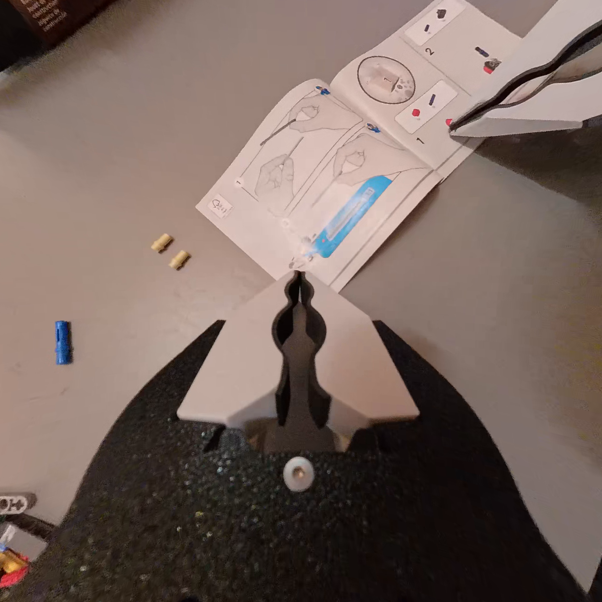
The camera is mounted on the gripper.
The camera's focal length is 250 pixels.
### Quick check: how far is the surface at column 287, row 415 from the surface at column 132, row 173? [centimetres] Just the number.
17.8

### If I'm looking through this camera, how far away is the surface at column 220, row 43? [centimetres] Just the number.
18.4

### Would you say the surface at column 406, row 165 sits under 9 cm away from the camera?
no

